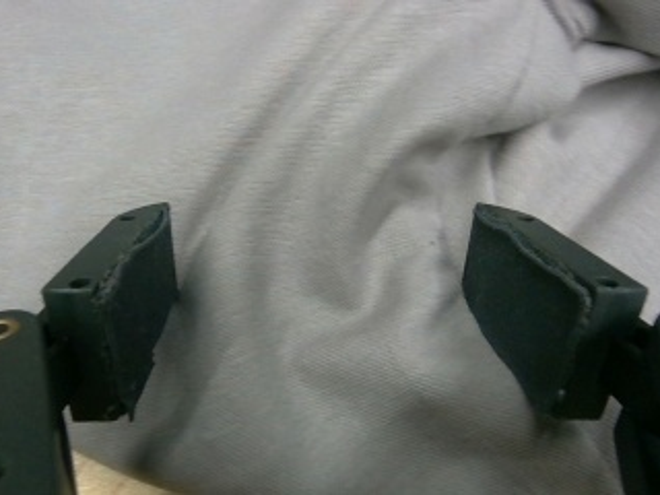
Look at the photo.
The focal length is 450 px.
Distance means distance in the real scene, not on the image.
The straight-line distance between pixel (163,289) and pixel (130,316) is 1.4 cm.
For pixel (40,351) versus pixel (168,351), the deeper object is pixel (168,351).
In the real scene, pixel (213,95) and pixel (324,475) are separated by 10.7 cm, point to point.
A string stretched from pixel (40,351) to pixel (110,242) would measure 2.5 cm.
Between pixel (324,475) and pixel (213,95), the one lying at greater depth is pixel (213,95).
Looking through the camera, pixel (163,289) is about 8.9 cm away.
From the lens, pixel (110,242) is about 8.0 cm away.
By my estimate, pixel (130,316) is 7.6 cm from the camera.
